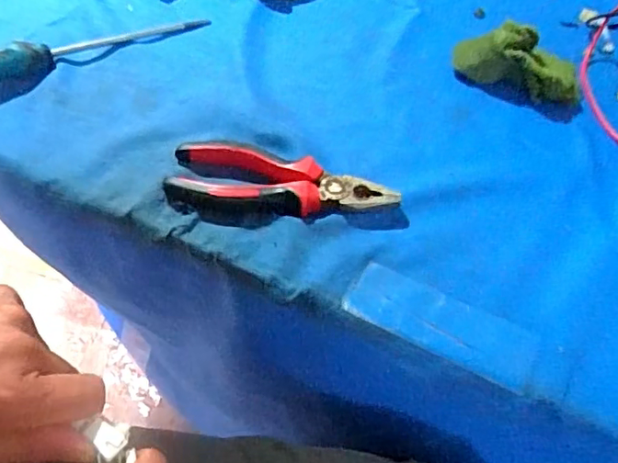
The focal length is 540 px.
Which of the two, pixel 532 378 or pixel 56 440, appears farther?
pixel 532 378

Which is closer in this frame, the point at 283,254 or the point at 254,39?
the point at 283,254

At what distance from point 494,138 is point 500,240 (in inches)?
4.13

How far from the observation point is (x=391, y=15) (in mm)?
530

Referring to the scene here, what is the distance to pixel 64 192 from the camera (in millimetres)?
375

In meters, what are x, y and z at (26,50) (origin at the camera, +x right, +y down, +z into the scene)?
(-0.224, -0.144, 0.430)

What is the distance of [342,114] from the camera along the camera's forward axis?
17.39 inches

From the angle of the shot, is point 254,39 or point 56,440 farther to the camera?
point 254,39

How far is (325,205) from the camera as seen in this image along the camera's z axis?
36.8 cm

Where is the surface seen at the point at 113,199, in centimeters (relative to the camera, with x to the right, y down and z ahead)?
(-13.3, -2.2, 36.9)

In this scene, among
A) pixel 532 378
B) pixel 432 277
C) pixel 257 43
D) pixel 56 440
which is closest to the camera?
pixel 56 440

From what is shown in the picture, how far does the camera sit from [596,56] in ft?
1.695

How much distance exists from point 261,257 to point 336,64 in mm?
215

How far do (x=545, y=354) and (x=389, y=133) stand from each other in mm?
203

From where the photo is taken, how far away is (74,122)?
412 mm

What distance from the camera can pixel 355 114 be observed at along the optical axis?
0.445m

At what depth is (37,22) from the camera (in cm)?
48.5

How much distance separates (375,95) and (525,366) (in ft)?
0.828

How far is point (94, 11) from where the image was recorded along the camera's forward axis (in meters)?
0.502

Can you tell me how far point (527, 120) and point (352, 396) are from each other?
27.2 cm

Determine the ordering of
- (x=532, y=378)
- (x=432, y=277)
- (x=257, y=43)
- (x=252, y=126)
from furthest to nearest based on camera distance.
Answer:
(x=257, y=43), (x=252, y=126), (x=432, y=277), (x=532, y=378)

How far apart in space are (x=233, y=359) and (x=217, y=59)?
253 mm

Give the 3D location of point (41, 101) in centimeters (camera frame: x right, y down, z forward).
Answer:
(-20.7, -10.1, 42.1)
